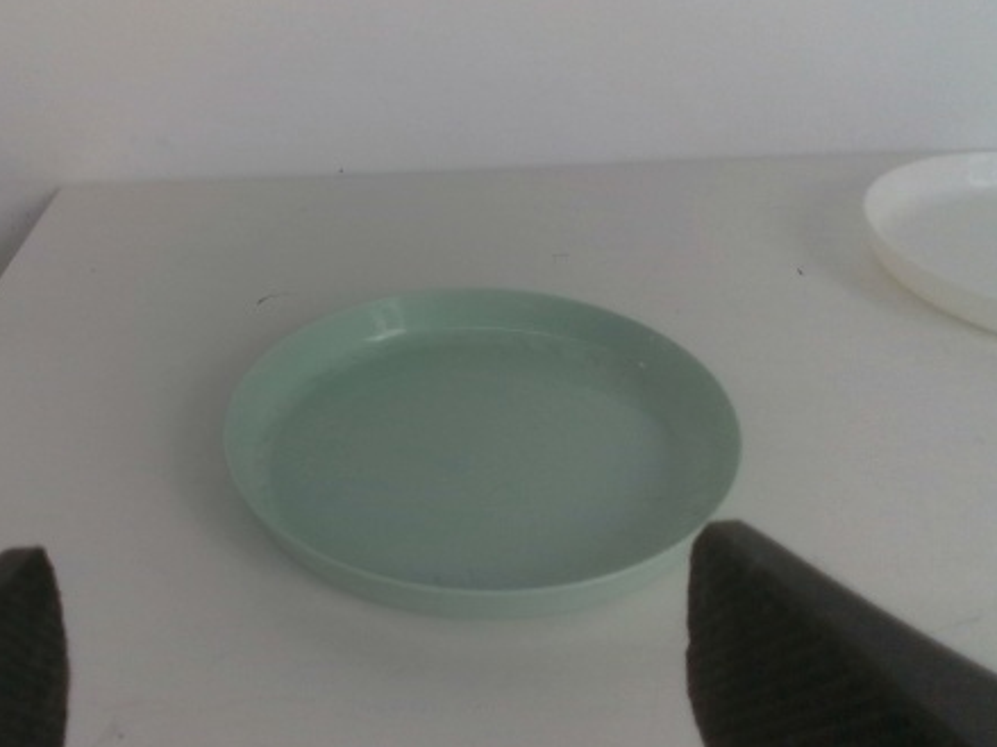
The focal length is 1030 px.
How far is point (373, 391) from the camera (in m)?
0.437
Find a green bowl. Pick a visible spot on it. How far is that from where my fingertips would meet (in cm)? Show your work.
Where the fingertips would meet: at (385, 613), depth ≈ 11.9 cm
Green bowl: at (484, 446), depth ≈ 40.0 cm
Ahead = object depth - fingertip depth = 40.0 - 11.9 = 28.1 cm
Right of the fingertips ≈ 4.8 cm
Down from the fingertips ≈ 0.8 cm
Total distance = √(ahead² + right² + down²) = √(28.1² + 4.8² + 0.8²) = 28.5 cm
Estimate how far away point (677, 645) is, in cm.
31.2
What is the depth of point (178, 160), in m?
0.647
